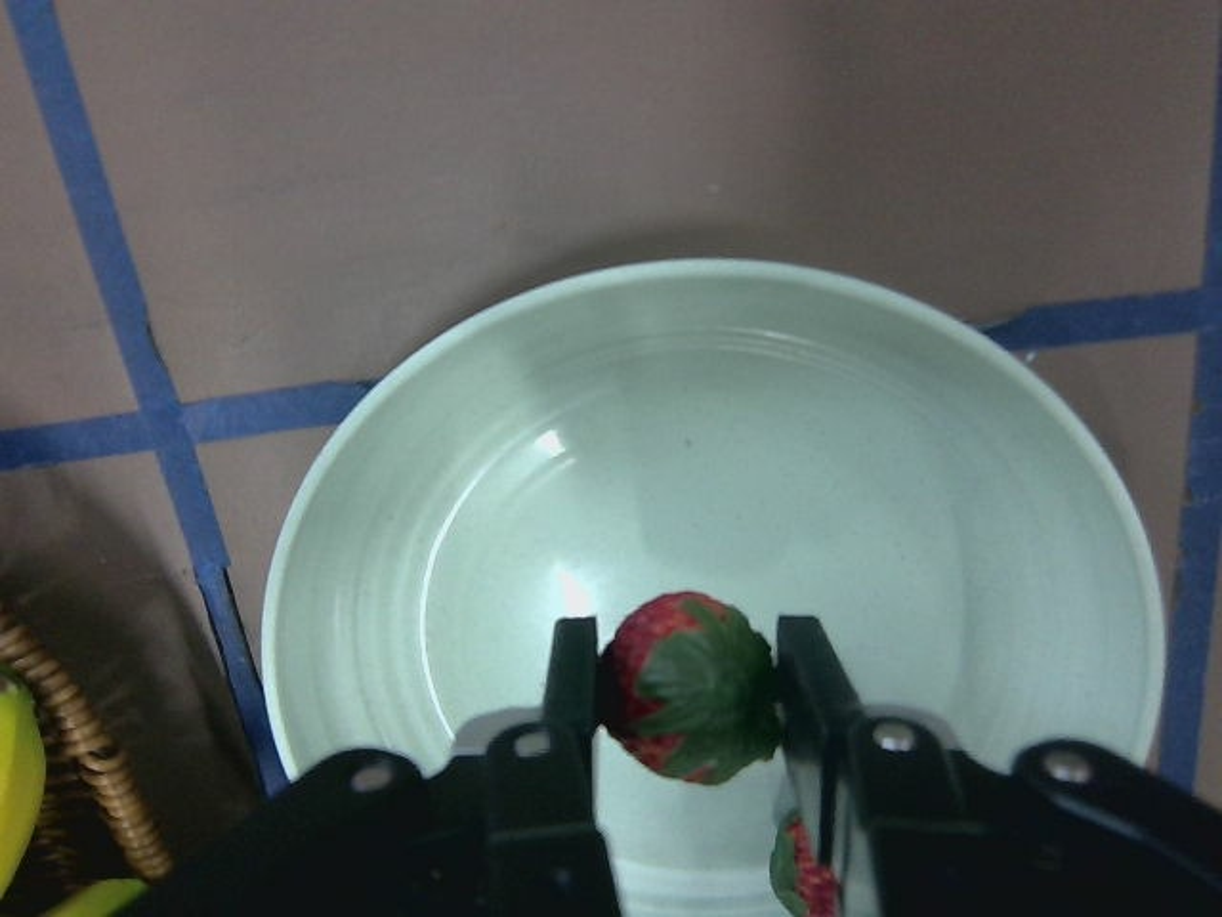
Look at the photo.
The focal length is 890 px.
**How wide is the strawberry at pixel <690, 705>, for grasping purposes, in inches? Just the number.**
1.1

